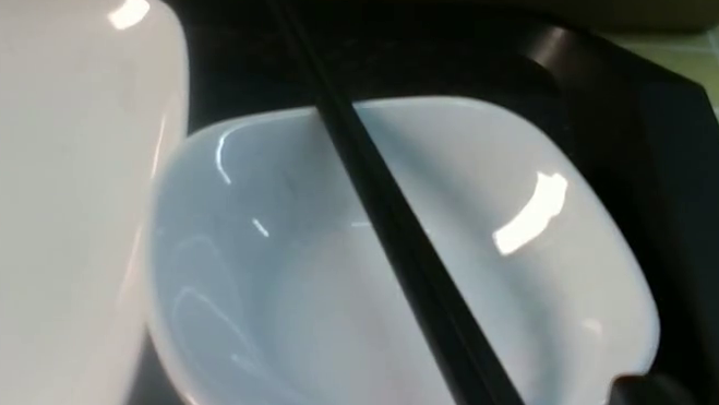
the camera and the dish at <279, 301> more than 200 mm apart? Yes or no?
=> yes
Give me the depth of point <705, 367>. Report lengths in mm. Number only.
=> 234
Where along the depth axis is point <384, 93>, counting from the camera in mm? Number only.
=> 344
